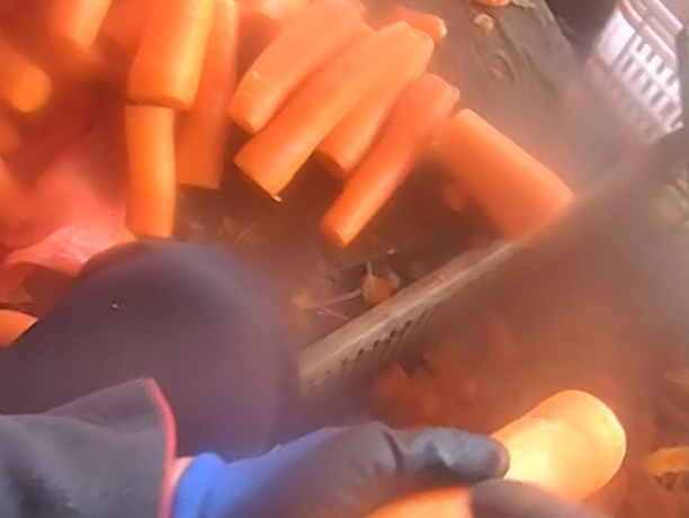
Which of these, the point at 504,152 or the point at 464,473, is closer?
the point at 464,473

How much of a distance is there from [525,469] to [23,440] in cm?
22.1

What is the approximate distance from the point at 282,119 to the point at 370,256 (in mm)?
131

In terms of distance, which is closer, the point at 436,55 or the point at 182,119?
the point at 182,119

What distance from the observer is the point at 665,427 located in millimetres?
717

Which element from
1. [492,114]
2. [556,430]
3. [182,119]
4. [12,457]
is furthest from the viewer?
[492,114]

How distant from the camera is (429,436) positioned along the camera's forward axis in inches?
11.54

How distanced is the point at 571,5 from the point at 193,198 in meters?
0.73

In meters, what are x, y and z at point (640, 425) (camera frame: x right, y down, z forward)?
(0.329, 0.185, 0.734)

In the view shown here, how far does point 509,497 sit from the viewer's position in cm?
26.0

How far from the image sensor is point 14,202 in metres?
0.50

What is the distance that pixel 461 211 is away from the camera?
541 millimetres

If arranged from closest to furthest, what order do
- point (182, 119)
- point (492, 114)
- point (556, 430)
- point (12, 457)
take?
point (12, 457) → point (556, 430) → point (182, 119) → point (492, 114)

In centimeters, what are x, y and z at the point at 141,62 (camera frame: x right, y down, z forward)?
(-14.9, -14.4, 48.3)

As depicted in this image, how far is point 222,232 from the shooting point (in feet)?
1.73

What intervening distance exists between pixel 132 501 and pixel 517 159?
0.38 meters

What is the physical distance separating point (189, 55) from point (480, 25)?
0.27m

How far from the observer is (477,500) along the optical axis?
26.8 cm

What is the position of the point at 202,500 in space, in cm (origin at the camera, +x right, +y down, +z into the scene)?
(-5.7, 9.7, 26.5)

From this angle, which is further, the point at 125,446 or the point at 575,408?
the point at 575,408

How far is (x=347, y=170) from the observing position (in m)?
0.52

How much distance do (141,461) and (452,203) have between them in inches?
13.66

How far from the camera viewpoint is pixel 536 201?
0.52 metres
